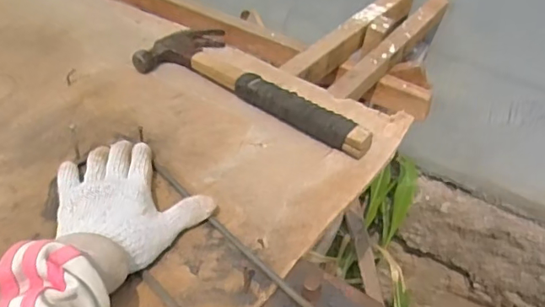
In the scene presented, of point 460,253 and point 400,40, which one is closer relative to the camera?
point 400,40

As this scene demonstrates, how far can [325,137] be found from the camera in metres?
0.626

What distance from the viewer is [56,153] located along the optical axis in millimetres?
601

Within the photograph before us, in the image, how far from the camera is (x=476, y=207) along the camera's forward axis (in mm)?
1417

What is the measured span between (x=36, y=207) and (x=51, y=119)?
0.468 feet

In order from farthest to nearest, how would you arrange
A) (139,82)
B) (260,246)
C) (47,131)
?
(139,82) → (47,131) → (260,246)

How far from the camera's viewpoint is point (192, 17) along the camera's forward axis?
1.163m

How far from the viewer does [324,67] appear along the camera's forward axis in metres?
0.981

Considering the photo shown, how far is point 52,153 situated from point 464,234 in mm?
1128

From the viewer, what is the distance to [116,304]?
474 mm

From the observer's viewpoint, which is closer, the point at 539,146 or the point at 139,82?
the point at 139,82

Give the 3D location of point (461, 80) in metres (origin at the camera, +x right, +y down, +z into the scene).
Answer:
(0.450, -0.174, 1.263)

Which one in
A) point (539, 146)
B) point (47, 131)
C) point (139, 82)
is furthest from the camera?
point (539, 146)

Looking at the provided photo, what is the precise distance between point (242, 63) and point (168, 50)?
0.353 ft

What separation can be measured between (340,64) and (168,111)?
0.454m

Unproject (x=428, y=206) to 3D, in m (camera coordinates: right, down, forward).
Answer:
(0.420, 0.142, 1.431)

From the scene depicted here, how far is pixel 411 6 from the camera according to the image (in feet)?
3.969

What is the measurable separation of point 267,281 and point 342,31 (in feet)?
2.102

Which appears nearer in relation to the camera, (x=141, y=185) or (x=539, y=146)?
(x=141, y=185)

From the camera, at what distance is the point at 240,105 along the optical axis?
2.247 ft

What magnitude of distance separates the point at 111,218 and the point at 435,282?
51.24 inches

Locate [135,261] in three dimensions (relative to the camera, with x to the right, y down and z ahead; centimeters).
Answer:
(-12.3, 9.7, 47.0)

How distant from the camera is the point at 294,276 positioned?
1.633 feet
